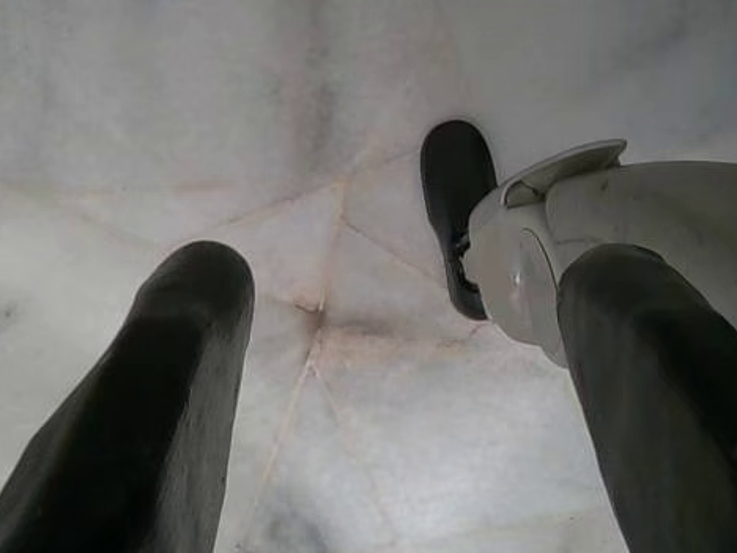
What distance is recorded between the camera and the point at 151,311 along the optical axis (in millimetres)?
76

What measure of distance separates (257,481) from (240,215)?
0.275 meters

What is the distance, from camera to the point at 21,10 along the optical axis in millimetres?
577

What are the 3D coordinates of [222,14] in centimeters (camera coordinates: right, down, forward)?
(-13.6, -24.4, 57.2)

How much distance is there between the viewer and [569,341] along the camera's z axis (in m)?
0.101

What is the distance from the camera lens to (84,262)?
0.621m

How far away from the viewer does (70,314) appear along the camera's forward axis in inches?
24.83

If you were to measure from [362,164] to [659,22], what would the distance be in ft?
0.984

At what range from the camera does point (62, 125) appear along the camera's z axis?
0.597 m

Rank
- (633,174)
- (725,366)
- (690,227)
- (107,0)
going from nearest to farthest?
1. (725,366)
2. (690,227)
3. (633,174)
4. (107,0)

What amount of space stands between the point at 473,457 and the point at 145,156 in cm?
44.2

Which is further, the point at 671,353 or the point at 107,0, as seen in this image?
the point at 107,0

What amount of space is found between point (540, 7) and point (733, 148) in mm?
224

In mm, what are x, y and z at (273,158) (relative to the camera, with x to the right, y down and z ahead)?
(-92, -113, 596)

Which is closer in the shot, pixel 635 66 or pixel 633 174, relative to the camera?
pixel 633 174

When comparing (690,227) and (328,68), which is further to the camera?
(328,68)

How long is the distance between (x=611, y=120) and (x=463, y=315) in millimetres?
230

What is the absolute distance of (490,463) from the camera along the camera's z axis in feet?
2.105

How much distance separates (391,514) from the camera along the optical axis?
0.653 meters

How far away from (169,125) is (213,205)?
0.087 metres

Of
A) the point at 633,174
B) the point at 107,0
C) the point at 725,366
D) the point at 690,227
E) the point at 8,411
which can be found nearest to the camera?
the point at 725,366

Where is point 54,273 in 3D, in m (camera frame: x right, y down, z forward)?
(-0.318, -0.003, 0.624)

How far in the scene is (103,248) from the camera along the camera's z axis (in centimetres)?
61.8
